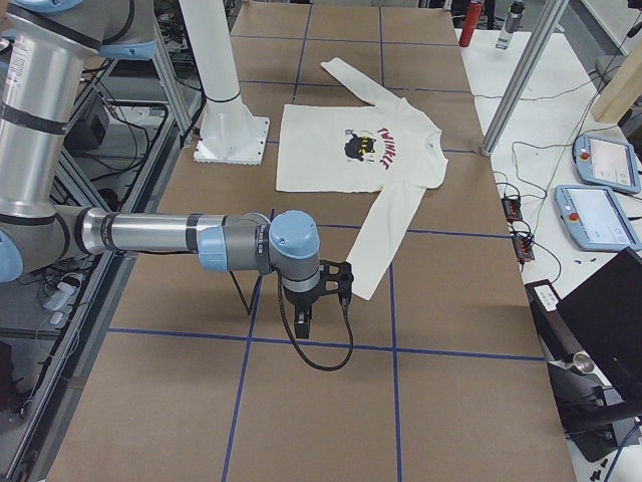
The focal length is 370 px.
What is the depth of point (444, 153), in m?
1.45
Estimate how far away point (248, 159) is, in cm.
140.4
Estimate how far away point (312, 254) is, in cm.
59.4
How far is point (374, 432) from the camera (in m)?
0.89
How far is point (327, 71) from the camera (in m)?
1.77
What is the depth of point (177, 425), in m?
0.90
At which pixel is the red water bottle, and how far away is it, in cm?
(472, 16), 196.7 cm
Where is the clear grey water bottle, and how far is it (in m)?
(513, 19), 1.968 m
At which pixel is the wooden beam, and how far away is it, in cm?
(623, 91), 159.1 cm
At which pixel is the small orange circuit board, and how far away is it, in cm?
(511, 205), 138.6 cm
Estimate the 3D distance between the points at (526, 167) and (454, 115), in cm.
36.8
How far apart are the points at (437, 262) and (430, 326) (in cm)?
21.8
